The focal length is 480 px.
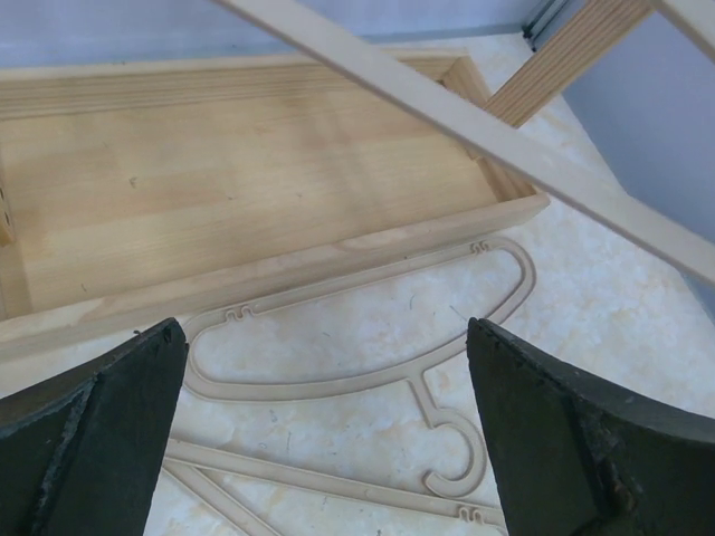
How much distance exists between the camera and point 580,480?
3.32 inches

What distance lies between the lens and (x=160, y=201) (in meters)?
0.44

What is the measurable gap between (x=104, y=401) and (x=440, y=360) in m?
0.43

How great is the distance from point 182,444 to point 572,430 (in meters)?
0.35

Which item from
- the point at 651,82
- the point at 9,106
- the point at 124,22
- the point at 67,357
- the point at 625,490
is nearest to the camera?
the point at 625,490

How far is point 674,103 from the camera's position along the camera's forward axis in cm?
71.2

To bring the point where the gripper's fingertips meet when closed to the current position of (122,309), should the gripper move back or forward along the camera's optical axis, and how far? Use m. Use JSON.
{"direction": "forward", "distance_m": 0.196}

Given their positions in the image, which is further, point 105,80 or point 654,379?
point 654,379

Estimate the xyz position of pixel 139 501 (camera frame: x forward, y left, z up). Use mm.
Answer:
(109, 51, -55)

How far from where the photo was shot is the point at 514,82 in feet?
1.76

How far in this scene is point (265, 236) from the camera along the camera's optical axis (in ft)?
1.53

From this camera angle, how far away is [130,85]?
439mm

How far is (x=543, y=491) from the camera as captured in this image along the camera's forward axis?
0.325ft

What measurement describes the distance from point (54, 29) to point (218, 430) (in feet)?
1.39

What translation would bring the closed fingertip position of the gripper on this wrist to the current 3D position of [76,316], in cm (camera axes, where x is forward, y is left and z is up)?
(18.1, 19.1, -1.5)

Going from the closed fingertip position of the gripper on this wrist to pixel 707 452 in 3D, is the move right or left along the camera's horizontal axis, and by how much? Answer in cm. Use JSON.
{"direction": "right", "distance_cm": 5.0}

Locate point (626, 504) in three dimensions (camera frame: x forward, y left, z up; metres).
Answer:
(0.072, -0.039, -0.034)

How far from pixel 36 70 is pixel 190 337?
265 mm

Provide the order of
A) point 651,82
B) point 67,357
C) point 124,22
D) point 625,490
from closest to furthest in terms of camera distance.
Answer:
point 625,490, point 67,357, point 124,22, point 651,82

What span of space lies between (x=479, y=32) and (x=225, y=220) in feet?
1.81

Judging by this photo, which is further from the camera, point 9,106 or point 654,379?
point 654,379

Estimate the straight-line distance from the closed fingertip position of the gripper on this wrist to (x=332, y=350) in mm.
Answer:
310

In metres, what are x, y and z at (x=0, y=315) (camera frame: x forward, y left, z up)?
(0.333, 0.261, -0.035)

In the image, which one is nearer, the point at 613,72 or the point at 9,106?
the point at 9,106

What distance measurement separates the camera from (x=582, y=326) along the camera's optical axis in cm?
58.5

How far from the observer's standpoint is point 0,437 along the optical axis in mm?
62

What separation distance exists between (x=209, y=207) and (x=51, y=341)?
0.18 metres
